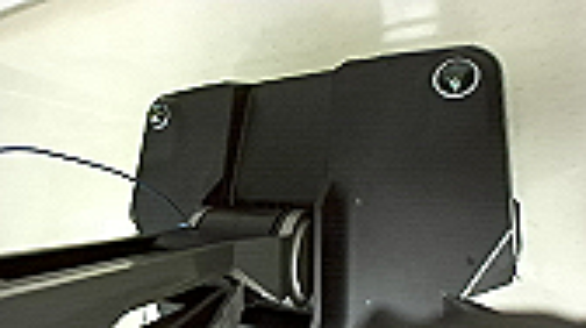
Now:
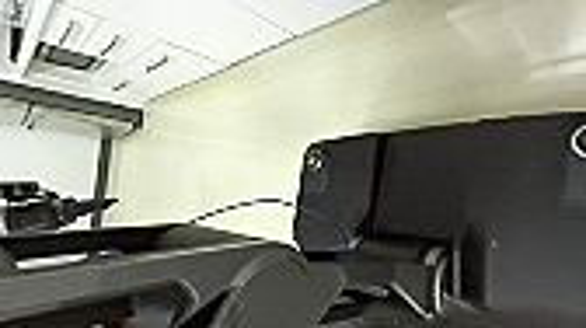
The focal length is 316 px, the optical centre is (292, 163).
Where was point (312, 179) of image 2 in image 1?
[156, 139]
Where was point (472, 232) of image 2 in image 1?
[335, 189]
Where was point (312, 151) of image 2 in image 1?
[157, 106]
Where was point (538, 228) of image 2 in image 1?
[402, 179]
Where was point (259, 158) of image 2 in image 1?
[104, 128]
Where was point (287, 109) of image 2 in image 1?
[140, 67]
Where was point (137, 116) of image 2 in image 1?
out of view
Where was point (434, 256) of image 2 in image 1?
[291, 224]
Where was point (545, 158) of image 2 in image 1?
[410, 101]
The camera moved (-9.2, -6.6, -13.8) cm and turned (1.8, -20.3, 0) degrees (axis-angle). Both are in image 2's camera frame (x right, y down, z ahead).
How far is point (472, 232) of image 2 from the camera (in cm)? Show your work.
In image 1: (335, 189)
Lens distortion: small
Without the rotation = (335, 189) rotated by (-1.8, 20.3, 0) degrees = (461, 203)
Shift in y = 203 - 232 = -29 px
Pixels from centre = 203 - 163 = 40 px
Depth = (focal length · move down - pixels from centre · move ahead) / shift = (316 · (-6.6) - 40 · (-13.8)) / (-29) = (-2085.6 - (-552)) / (-29) = -1533.6 / (-29) = 52.9 cm
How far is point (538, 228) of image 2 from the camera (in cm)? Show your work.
In image 1: (402, 179)
Lens distortion: small
Without the rotation = (402, 179) rotated by (-1.8, 20.3, 0) degrees = (553, 194)
Shift in y = 194 - 228 = -34 px
Pixels from centre = 194 - 163 = 31 px
Depth = (focal length · move down - pixels from centre · move ahead) / shift = (316 · (-6.6) - 31 · (-13.8)) / (-34) = (-2085.6 - (-427.8)) / (-34) = -1657.8 / (-34) = 48.8 cm
